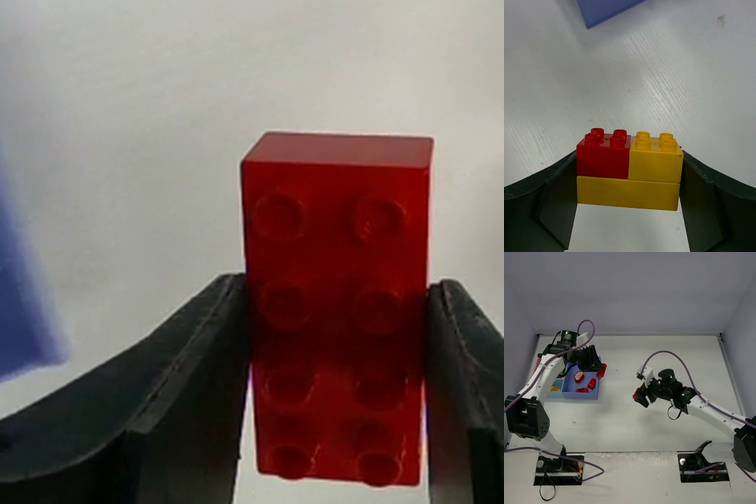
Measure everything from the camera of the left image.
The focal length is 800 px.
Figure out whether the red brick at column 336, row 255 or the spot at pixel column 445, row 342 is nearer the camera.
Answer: The spot at pixel column 445, row 342.
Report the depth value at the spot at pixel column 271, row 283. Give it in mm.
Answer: 138 mm.
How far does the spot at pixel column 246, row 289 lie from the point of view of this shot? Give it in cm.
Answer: 14.0 cm.
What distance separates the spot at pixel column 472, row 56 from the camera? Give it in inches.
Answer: 15.4 in.
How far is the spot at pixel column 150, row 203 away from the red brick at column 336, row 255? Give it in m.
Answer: 0.207 m.
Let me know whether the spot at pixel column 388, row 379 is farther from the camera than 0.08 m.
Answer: Yep.
